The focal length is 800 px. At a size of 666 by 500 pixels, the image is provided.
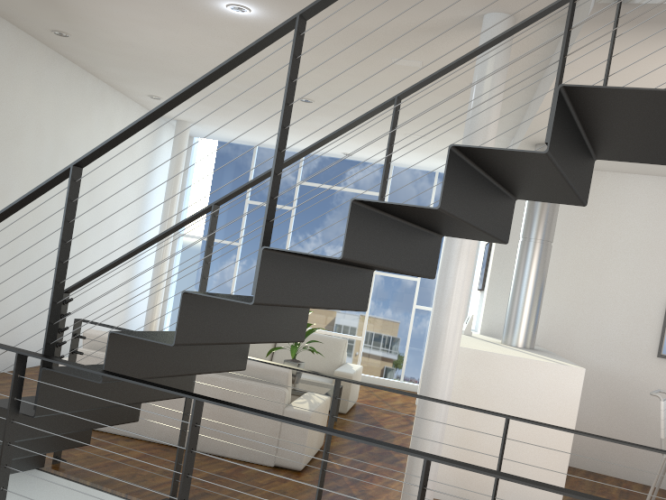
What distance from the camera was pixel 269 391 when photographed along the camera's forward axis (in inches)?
173

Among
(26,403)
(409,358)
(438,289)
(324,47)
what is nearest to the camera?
(26,403)

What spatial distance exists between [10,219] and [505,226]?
403 centimetres

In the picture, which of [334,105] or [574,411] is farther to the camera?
[334,105]

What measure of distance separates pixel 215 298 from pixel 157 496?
1427 mm

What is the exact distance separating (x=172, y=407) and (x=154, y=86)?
315 cm

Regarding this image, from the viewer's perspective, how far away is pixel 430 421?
3.65 metres

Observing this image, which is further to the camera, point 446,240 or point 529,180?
point 446,240

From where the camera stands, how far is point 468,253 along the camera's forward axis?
3681 mm

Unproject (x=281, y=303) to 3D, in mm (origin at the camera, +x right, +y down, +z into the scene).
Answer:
(-157, 164, 2428)

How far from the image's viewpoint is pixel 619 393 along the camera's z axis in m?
5.85

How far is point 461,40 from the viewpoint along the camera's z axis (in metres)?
4.18

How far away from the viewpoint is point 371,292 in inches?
348

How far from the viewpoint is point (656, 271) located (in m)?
5.84

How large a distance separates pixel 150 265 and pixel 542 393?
5273 millimetres

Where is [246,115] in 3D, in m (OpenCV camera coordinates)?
(-0.78, -1.21, 7.26)

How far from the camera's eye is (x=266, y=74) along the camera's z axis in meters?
5.59

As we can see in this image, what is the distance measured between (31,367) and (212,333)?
4209mm

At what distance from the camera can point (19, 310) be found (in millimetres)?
5920

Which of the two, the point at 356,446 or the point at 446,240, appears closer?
the point at 446,240

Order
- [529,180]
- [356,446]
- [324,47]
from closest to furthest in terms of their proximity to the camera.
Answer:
[529,180] < [324,47] < [356,446]

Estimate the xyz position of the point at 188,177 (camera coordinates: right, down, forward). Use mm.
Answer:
(-1658, -831, 9190)

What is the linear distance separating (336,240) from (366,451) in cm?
400
